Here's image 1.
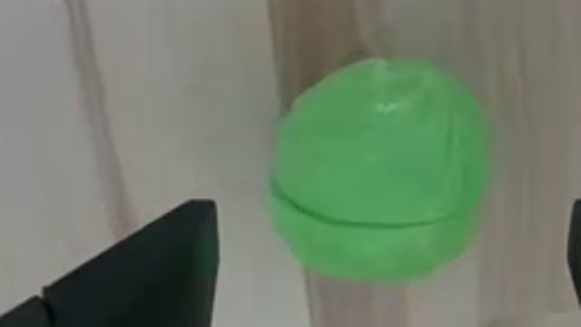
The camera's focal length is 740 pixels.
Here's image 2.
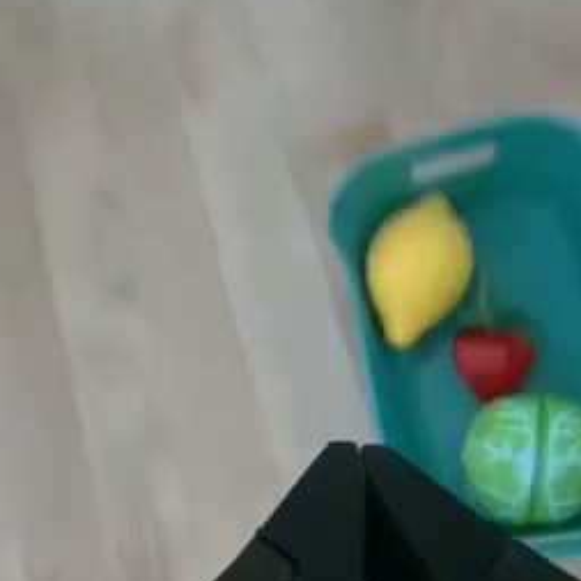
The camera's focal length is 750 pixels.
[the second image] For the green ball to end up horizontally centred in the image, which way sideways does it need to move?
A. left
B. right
A
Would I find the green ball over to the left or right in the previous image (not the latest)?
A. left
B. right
B
